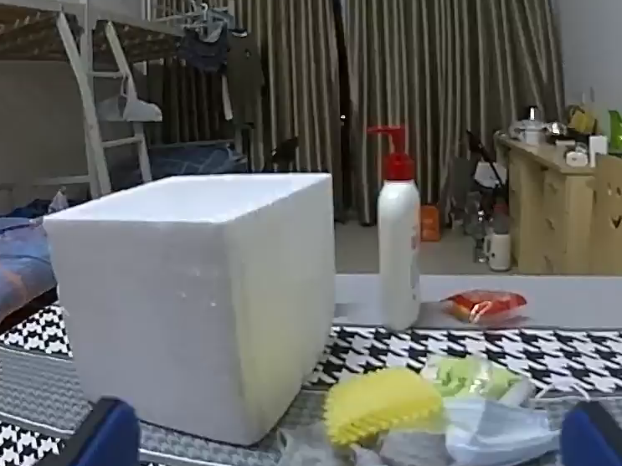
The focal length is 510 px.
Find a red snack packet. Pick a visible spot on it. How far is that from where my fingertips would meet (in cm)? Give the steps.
Where the fingertips would meet: pixel (352, 398), depth ~ 12.9 cm
Red snack packet: pixel (485, 305), depth ~ 50.3 cm
Forward = object depth - fingertip depth = 50.3 - 12.9 = 37.4 cm
Right of the fingertips ~ 13.7 cm
Down from the fingertips ~ 1.3 cm
Total distance = sqrt(forward**2 + right**2 + down**2) = sqrt(37.4**2 + 13.7**2 + 1.3**2) = 39.9 cm
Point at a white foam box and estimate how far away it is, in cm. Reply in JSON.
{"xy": [198, 299], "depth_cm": 30.3}
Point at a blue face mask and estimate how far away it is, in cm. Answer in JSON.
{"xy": [503, 433], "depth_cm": 28.2}
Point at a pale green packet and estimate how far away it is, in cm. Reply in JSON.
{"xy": [468, 378], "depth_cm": 35.9}
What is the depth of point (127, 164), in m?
3.447
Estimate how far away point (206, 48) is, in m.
2.923
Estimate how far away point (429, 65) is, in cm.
371.3
